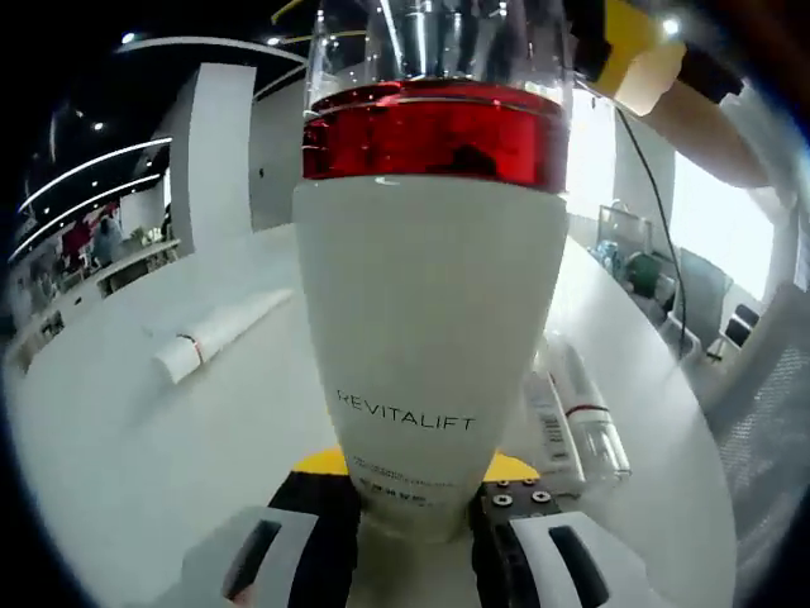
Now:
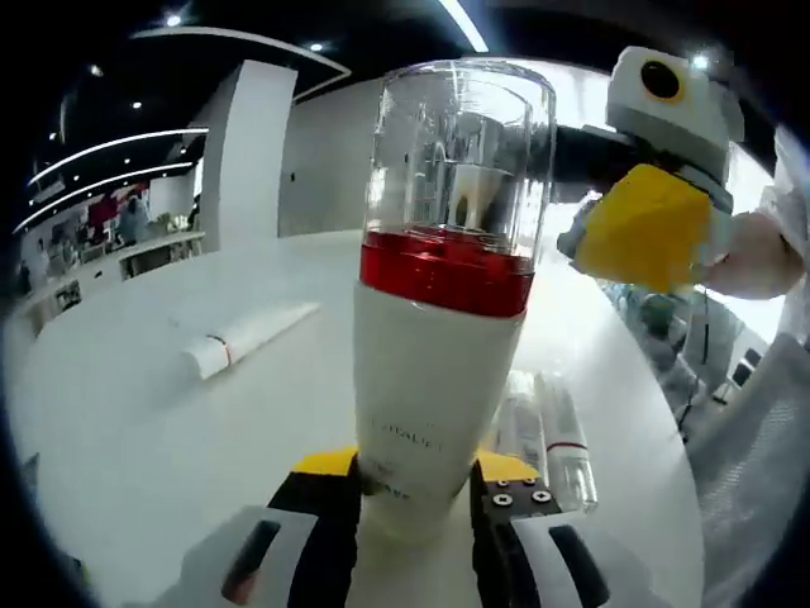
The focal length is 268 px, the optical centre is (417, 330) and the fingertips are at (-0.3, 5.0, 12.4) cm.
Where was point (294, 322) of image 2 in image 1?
[267, 311]
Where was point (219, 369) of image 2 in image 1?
[191, 370]
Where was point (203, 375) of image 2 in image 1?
[174, 379]
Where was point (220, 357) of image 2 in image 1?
[190, 357]
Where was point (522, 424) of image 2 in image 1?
[534, 393]
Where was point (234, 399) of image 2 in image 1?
[211, 399]
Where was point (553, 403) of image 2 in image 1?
[562, 363]
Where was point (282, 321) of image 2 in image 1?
[255, 311]
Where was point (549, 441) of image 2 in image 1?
[567, 406]
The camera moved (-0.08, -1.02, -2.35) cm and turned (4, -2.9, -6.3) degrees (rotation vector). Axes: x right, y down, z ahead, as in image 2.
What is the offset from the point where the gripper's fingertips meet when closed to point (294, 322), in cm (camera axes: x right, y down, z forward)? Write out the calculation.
Match in image 1: (267, 311)
Lens distortion: too large to triangulate
Estimated depth ≈ 29.1 cm
Right of the camera ≈ -14.4 cm
Down from the camera ≈ -0.9 cm
Offset = (right, down, depth) - fingertips = (-14.4, -0.9, 29.1) - (-0.3, 5.0, 12.4) = (-14.1, -5.9, 16.7) cm
Would the fingertips close on that exact spot? no
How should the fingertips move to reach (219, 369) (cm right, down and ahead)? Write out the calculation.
Match in image 1: (191, 370)
Lens distortion: too large to triangulate
Estimated depth ≈ 18.2 cm
Right of the camera ≈ -16.9 cm
Down from the camera ≈ 3.3 cm
Offset = (right, down, depth) - fingertips = (-16.9, 3.3, 18.2) - (-0.3, 5.0, 12.4) = (-16.6, -1.7, 5.8) cm
Would the fingertips close on that exact spot? no
